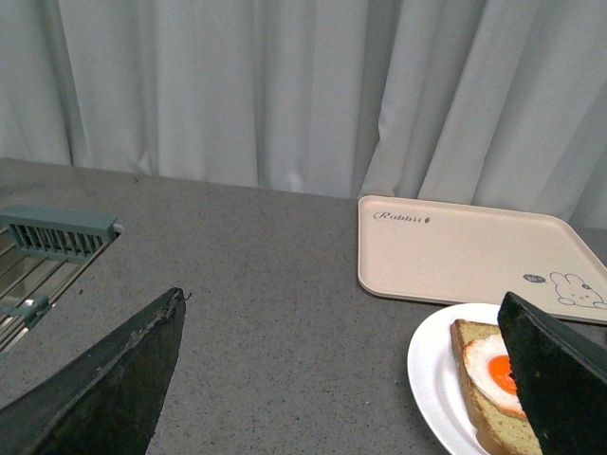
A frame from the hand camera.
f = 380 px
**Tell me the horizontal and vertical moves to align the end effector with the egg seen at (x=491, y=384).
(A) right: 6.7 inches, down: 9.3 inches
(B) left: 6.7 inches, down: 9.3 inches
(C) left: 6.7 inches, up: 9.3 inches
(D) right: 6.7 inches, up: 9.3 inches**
(A)

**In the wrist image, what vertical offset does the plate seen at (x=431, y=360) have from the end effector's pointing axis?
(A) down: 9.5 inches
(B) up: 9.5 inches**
(A)

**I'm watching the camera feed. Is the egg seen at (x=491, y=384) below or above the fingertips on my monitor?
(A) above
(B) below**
(B)

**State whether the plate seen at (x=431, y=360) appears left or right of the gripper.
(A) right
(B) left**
(A)

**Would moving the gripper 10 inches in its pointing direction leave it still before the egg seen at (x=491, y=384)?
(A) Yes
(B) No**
(B)

